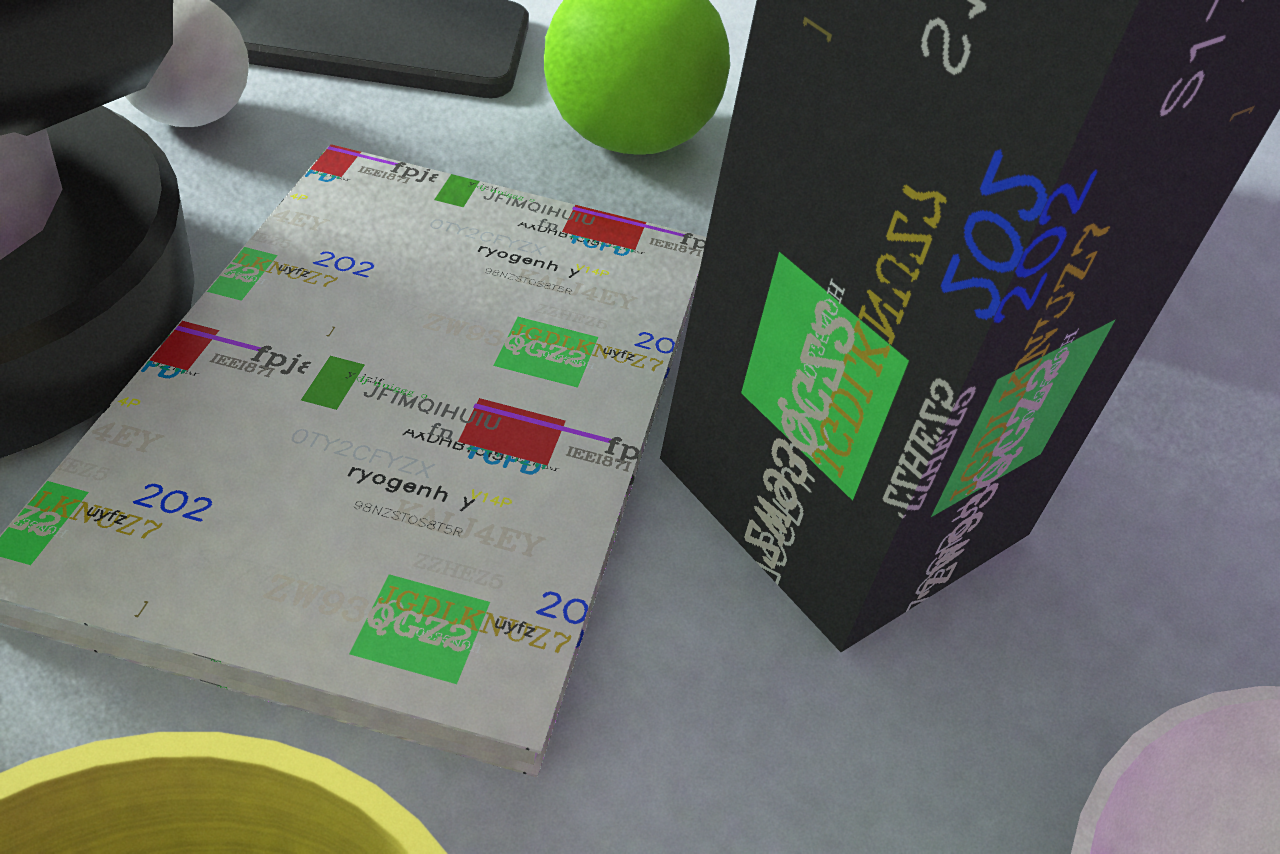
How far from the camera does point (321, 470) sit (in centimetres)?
27.2

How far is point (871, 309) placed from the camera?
0.716 feet

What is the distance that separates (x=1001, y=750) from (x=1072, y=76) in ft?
0.502

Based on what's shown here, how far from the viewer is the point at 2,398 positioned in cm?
26.1

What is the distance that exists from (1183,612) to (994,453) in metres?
0.091

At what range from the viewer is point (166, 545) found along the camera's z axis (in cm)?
25.1

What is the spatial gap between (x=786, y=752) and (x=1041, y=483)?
92 millimetres

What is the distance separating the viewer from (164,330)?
0.980 ft

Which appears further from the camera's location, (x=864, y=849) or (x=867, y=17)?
(x=864, y=849)

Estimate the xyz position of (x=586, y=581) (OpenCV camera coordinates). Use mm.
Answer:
(-12, 35, 259)

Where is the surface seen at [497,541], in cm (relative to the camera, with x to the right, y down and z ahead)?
(-3.3, 2.7, 26.4)

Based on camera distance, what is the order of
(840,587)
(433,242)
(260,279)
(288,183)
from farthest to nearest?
(288,183) → (433,242) → (260,279) → (840,587)

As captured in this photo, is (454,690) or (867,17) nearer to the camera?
(867,17)

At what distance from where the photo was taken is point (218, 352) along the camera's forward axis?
11.62 inches

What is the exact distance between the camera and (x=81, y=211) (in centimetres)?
29.0

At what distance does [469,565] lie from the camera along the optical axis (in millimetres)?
258

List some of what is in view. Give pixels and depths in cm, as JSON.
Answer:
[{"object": "ball", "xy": [196, 68], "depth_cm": 35.7}]

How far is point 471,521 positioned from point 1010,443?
4.82 inches
